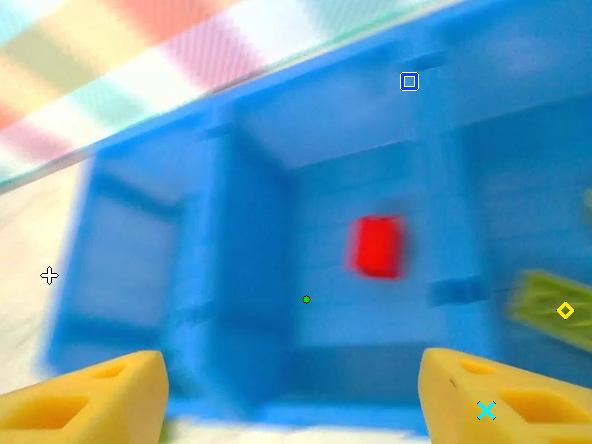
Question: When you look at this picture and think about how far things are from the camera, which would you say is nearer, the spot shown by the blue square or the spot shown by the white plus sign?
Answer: The spot shown by the blue square.

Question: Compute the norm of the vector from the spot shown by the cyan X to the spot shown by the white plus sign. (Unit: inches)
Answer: 23.2 inches.

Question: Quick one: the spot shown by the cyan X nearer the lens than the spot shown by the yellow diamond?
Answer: Yes.

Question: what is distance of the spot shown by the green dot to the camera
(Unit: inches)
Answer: 13.2 inches.

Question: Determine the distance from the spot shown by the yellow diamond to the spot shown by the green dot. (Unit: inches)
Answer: 7.0 inches.

